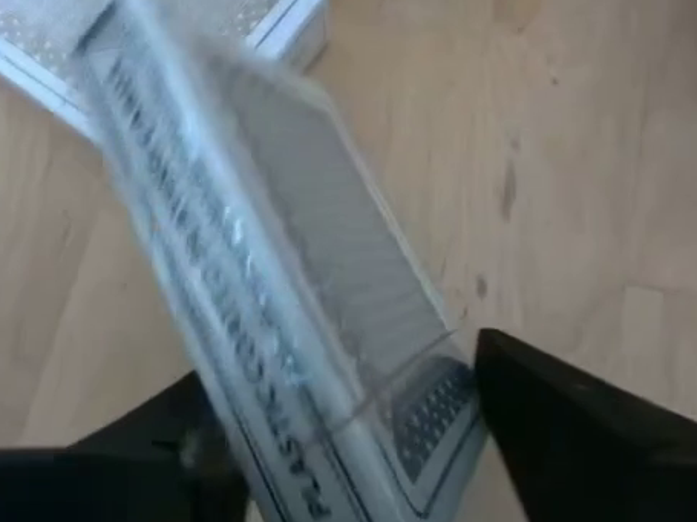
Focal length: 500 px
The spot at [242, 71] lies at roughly 3 in from the camera.
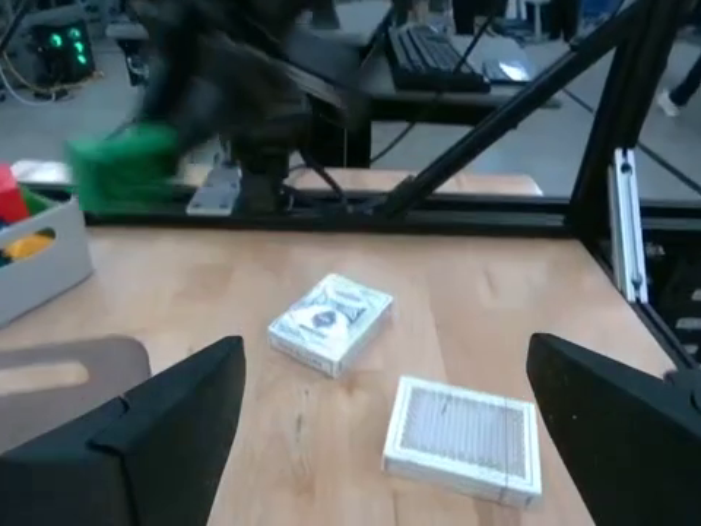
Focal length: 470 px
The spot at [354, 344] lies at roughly 14 in from the camera.
